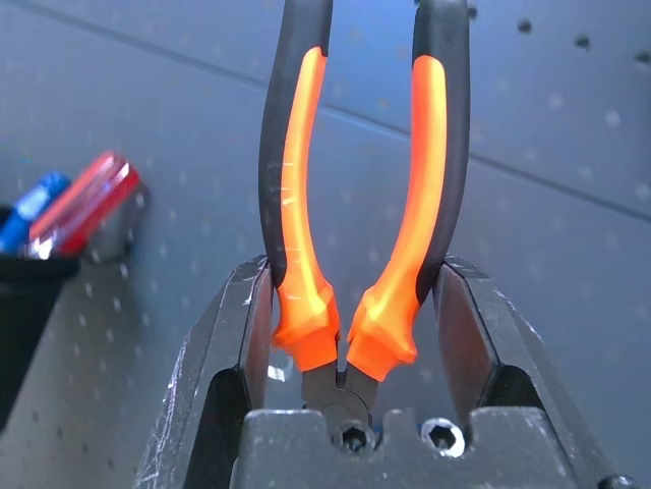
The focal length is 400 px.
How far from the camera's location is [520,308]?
0.654ft

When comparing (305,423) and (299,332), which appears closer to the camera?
(305,423)

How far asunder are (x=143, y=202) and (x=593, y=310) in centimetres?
25.6

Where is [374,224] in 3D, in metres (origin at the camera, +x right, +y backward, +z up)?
(0.028, -0.215, 0.009)

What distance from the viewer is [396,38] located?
0.200 meters

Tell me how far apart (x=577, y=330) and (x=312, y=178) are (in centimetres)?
15.2

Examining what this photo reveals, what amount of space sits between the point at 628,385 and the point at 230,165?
0.231 metres

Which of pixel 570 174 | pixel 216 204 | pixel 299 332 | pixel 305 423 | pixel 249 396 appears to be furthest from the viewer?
pixel 216 204

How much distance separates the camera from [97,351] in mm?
285

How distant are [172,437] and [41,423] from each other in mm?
325

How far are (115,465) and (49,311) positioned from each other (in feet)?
0.503

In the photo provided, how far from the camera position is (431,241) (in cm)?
11.5

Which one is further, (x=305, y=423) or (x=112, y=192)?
(x=112, y=192)

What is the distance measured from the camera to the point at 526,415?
0.068m

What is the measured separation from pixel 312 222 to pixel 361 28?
0.102 m

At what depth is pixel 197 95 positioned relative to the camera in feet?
0.769

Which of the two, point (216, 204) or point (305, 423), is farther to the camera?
point (216, 204)

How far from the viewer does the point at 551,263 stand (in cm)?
19.2

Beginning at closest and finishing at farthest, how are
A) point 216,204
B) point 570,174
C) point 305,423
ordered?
1. point 305,423
2. point 570,174
3. point 216,204

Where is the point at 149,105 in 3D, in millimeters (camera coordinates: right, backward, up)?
(-104, -244, 82)

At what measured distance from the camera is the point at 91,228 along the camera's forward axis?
0.229 metres

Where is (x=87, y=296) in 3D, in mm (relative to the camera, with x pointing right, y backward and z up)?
(-162, -280, -39)

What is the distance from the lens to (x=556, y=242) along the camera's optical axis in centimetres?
19.1
